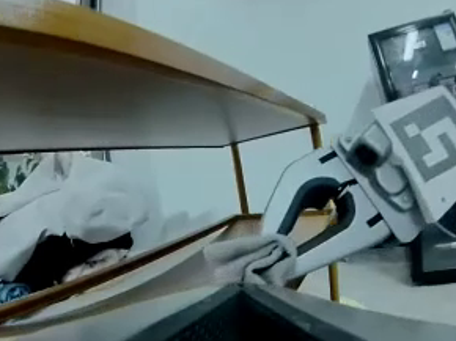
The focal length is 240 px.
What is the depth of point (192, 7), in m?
0.895
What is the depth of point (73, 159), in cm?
52.5
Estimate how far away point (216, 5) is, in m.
1.047
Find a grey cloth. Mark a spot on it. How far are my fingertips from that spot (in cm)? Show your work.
Where the fingertips would meet: at (250, 281), depth ≈ 11.0 cm
Grey cloth: at (252, 260), depth ≈ 14.3 cm
Forward = object depth − fingertip depth = 14.3 − 11.0 = 3.3 cm
Right of the fingertips ≈ 0.4 cm
Down from the fingertips ≈ 0.2 cm
Straight-line distance = √(forward² + right² + down²) = √(3.3² + 0.4² + 0.2²) = 3.3 cm
